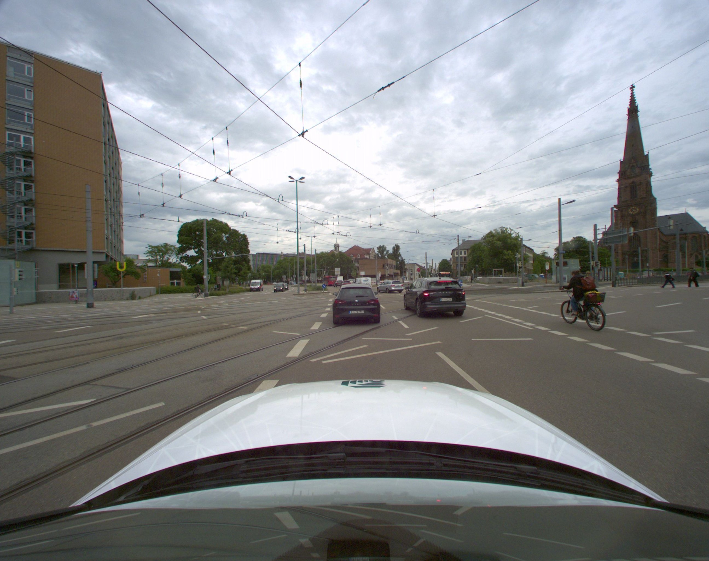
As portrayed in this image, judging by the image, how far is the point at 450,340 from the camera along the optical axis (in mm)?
6440

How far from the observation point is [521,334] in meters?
6.90

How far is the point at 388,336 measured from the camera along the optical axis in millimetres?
7292

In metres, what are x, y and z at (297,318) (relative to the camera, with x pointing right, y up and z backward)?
(-2.60, -1.64, -11.18)

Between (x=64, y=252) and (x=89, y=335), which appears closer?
(x=89, y=335)

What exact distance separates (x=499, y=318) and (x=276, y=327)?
8.02 metres

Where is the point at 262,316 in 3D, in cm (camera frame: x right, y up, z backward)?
(-444, -170, -1210)

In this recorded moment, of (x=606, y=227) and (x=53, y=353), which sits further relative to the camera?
(x=606, y=227)

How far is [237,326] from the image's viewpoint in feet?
31.2

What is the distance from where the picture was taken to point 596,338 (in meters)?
6.42

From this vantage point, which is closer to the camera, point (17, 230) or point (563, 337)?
point (563, 337)

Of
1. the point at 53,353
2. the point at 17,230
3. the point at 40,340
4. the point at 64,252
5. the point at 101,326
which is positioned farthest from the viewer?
the point at 64,252

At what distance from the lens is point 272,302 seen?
20277mm

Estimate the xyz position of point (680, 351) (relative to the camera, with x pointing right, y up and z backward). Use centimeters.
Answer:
(637, -141, -527)

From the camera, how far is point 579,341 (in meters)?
6.18

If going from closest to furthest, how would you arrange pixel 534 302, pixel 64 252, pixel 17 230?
pixel 534 302, pixel 17 230, pixel 64 252

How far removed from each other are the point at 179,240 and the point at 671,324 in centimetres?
8629

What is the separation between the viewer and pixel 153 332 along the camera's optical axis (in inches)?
346

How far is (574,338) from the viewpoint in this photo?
21.0 ft

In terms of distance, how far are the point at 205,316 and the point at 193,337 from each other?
18.9 feet

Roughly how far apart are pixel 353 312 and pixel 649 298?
17.9 metres

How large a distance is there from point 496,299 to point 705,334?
36.6ft

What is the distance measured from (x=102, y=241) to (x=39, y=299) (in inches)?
909
